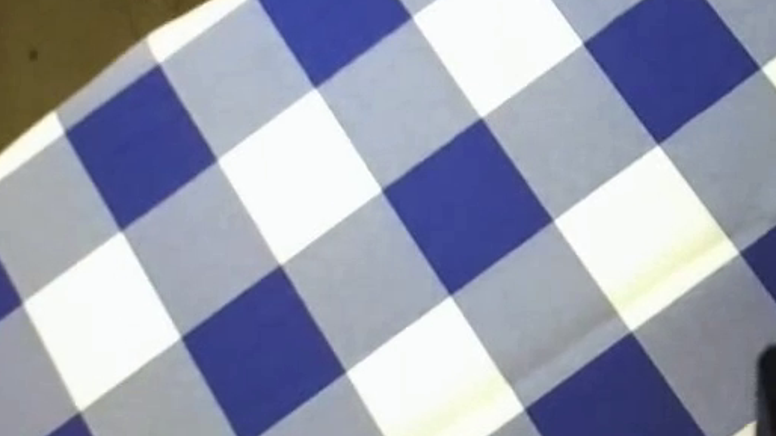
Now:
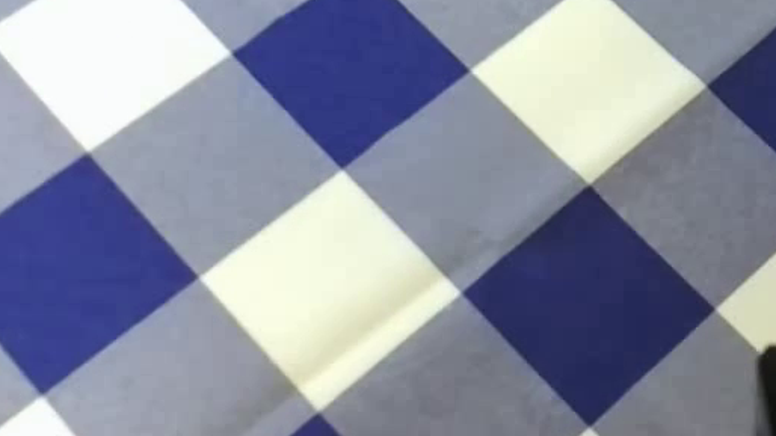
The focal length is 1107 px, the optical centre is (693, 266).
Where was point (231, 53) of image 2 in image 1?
[583, 43]
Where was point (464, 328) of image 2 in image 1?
[739, 280]
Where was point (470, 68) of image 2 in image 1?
[761, 66]
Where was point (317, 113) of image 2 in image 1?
[643, 98]
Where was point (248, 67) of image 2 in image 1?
[594, 55]
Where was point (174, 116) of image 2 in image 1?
[541, 93]
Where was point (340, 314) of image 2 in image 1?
[650, 260]
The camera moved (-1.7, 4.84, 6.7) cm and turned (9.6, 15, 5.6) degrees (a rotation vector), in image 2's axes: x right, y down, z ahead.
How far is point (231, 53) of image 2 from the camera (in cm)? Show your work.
In image 1: (583, 43)
Lens distortion: small
Without the rotation = (583, 43) rotated by (-9.6, -15, -5.6) degrees = (267, 251)
Shift in y = 251 - 53 = 198 px
Pixels from centre = 251 - 266 = -15 px
Depth = (focal length * move down - pixels from centre * move ahead) / shift = (1107 * 4.84 - (-15) * 6.7) / 198 = (5357.88 - (-100.5)) / 198 = 5458.38 / 198 = 27.6 cm
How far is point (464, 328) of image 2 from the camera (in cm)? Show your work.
In image 1: (739, 280)
Lens distortion: small
Without the rotation = (739, 280) rotated by (-9.6, -15, -5.6) degrees = (454, 481)
Shift in y = 481 - 328 = 153 px
Pixels from centre = 481 - 266 = 215 px
Depth = (focal length * move down - pixels from centre * move ahead) / shift = (1107 * 4.84 - 215 * 6.7) / 153 = (5357.88 - 1440.5) / 153 = 3917.38 / 153 = 25.6 cm
